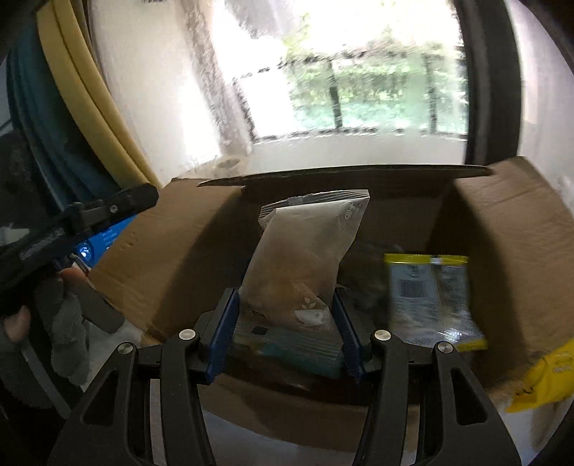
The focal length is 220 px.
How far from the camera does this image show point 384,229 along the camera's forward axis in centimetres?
27.6

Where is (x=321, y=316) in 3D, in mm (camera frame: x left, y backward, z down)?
(-18, -98, 39)

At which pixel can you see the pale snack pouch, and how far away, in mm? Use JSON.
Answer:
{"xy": [305, 261], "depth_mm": 104}

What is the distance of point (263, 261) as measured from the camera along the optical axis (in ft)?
0.374

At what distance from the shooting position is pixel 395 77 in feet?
3.831

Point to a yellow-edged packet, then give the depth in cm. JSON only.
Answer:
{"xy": [430, 297], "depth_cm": 14.6}

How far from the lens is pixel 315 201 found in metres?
0.124

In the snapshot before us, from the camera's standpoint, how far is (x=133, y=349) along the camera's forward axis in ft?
0.200

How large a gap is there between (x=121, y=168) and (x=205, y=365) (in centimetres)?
37.7

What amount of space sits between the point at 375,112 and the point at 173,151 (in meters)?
1.500

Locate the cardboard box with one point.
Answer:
(502, 251)

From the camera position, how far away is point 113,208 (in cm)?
11.0

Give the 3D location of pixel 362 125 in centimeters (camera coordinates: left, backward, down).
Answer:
(-62.8, -152.5, -86.0)

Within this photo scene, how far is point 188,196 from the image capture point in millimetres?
267

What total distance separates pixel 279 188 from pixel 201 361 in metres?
0.229

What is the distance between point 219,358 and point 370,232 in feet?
0.851

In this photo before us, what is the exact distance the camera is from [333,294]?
101mm

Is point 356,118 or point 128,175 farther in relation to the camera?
point 356,118

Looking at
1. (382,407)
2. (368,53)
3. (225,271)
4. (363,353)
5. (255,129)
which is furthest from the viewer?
(255,129)
